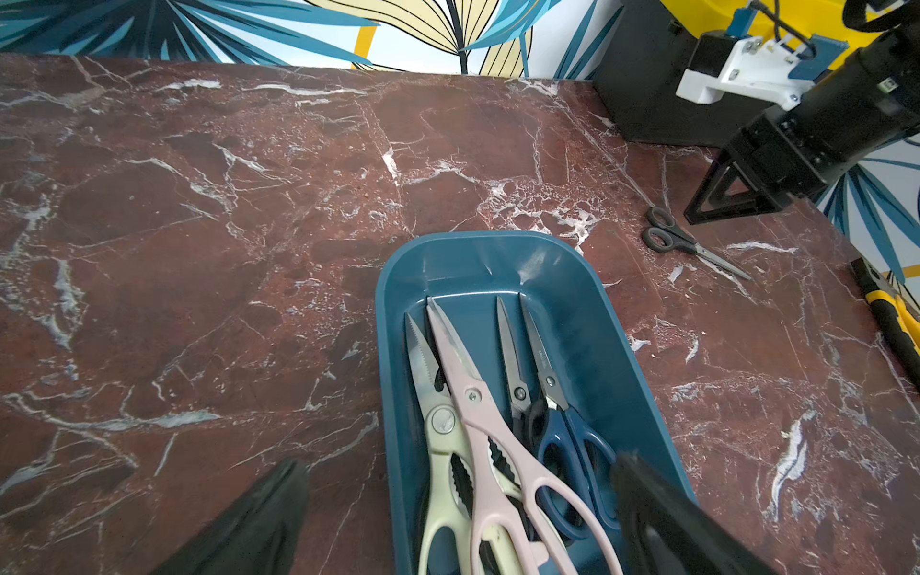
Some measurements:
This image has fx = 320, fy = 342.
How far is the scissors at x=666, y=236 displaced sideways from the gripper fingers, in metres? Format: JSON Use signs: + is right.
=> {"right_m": 0.245}
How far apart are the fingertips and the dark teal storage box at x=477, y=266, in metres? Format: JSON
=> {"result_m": 0.186}
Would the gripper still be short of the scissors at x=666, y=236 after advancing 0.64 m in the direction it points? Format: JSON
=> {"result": false}
